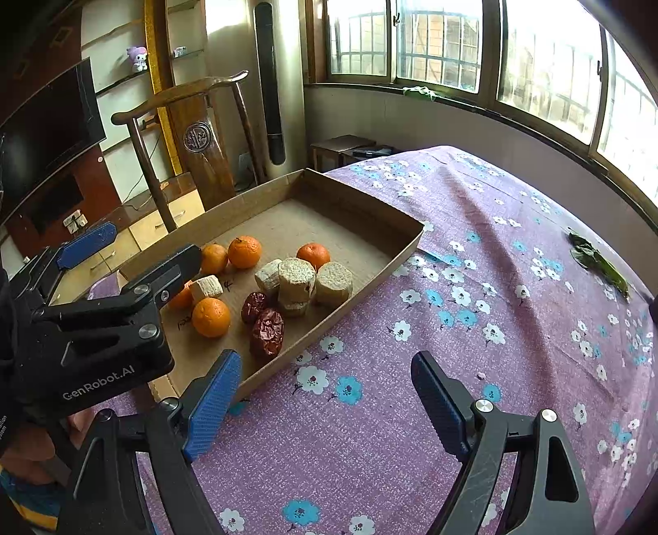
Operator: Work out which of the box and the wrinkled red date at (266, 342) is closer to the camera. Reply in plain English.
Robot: Should be the wrinkled red date.
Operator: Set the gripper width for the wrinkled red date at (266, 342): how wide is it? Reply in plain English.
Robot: It's about 2.5 centimeters across.
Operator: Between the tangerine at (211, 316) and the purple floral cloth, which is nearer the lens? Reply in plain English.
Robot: The closer one is the purple floral cloth.
